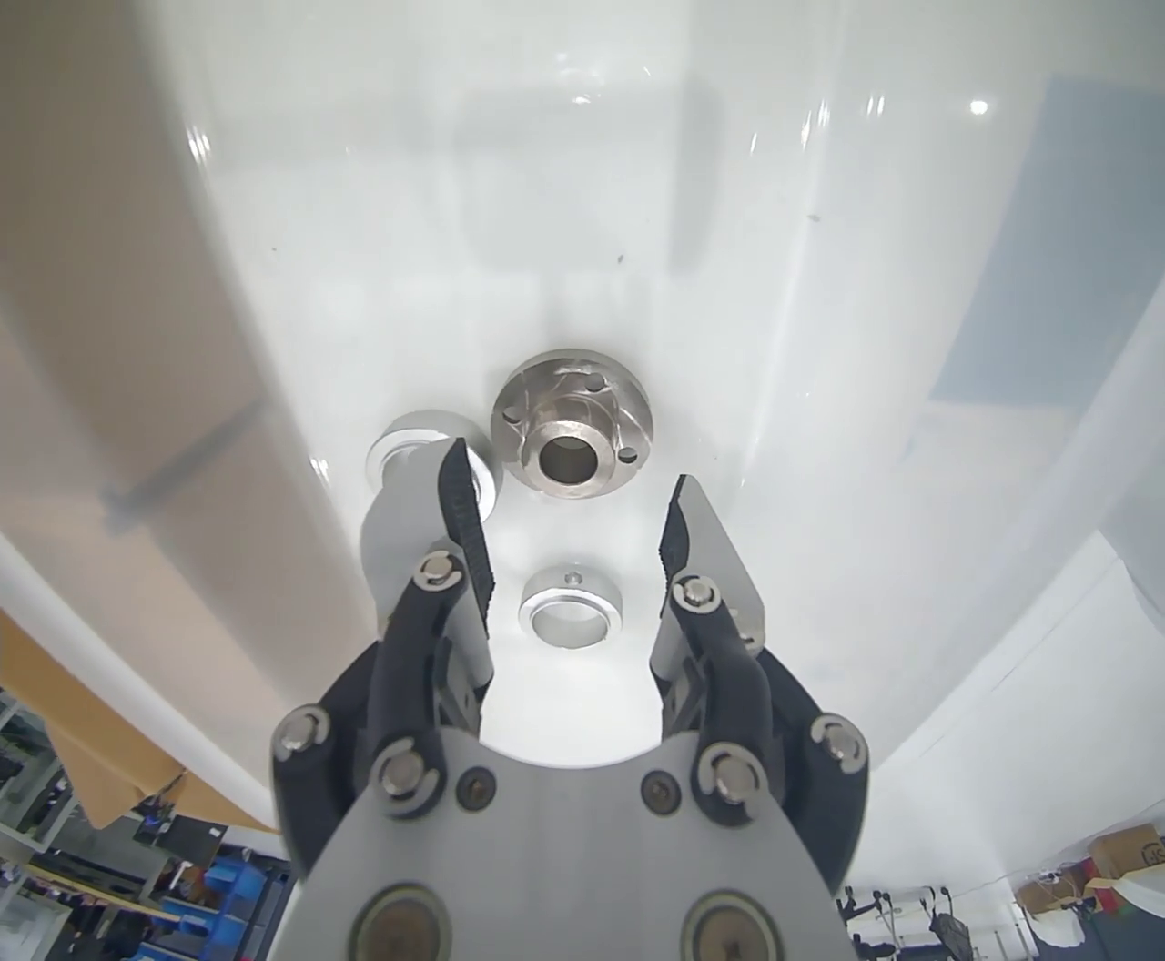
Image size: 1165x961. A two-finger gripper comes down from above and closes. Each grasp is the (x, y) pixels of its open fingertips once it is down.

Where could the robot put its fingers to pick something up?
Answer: [[572, 281], [582, 517]]

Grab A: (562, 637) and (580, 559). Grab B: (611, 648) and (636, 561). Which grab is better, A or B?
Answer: A

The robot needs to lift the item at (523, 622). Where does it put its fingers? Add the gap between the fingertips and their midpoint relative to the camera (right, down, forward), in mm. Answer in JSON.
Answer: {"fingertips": [[499, 595], [644, 608]], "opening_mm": 71, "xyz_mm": [2, 56, 211]}

